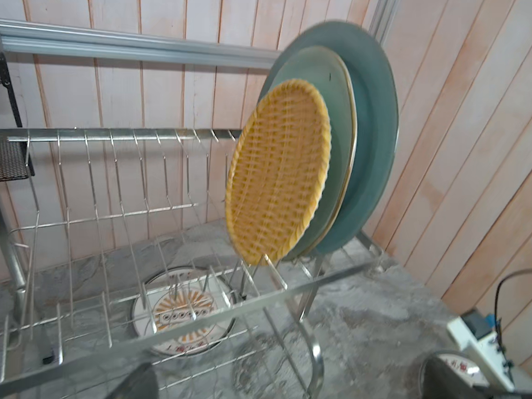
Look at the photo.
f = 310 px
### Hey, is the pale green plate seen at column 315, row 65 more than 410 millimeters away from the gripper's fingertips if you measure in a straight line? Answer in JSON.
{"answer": false}

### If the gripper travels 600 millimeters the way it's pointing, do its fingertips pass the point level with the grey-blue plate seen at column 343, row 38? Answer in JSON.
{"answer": true}

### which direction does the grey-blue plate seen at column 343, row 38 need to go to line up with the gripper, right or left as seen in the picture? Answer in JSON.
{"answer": "left"}

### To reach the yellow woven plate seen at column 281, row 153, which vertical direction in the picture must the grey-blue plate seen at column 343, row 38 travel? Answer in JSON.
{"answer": "down"}

